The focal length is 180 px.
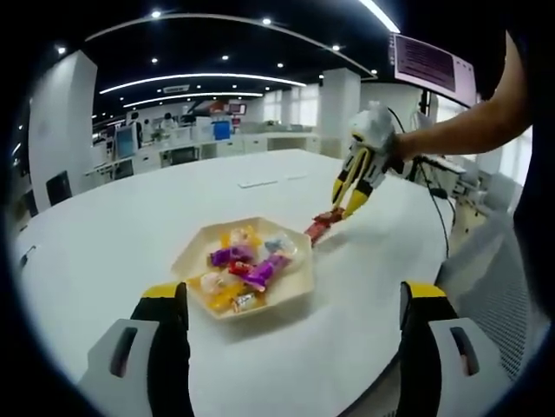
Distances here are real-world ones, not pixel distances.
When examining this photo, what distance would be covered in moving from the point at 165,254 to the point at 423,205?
0.78 m

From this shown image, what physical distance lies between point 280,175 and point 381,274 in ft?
1.86

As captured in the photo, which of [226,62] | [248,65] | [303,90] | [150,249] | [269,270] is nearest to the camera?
[269,270]

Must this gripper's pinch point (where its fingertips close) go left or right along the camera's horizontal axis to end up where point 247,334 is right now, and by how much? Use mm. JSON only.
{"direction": "left", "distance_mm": 47}

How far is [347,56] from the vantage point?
2909 millimetres

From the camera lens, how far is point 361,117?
0.27 meters

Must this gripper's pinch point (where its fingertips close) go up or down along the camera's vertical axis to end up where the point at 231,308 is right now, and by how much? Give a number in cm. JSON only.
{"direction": "down", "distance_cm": 7.6}

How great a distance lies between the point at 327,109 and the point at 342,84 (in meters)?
0.83

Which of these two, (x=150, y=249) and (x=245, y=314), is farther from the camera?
(x=150, y=249)

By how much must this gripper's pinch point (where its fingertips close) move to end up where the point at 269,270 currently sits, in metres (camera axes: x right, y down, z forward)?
(-0.025, 0.035, 0.111)

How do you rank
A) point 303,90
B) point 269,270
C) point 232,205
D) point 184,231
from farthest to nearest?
1. point 303,90
2. point 232,205
3. point 184,231
4. point 269,270

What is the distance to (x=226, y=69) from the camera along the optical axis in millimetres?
3969

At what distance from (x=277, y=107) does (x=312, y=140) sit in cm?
340.4

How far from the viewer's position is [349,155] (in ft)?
1.15

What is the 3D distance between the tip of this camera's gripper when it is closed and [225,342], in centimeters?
13.1

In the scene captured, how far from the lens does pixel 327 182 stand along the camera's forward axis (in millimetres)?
696

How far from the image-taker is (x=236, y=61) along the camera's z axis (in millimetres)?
3596

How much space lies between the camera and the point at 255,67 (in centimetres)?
409.8

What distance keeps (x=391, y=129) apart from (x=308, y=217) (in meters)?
0.27

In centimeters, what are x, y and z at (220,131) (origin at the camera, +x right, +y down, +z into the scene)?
(-98.3, -107.4, 232.8)

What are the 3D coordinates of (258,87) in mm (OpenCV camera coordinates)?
(-1120, -4355, 5588)

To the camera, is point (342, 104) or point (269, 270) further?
point (342, 104)

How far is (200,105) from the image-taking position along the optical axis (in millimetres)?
5323

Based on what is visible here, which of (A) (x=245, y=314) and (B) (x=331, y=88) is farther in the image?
(B) (x=331, y=88)

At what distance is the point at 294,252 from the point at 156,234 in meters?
0.31

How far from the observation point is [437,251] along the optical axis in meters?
0.31

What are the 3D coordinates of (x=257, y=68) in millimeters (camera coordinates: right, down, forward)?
(-951, -4056, 4174)
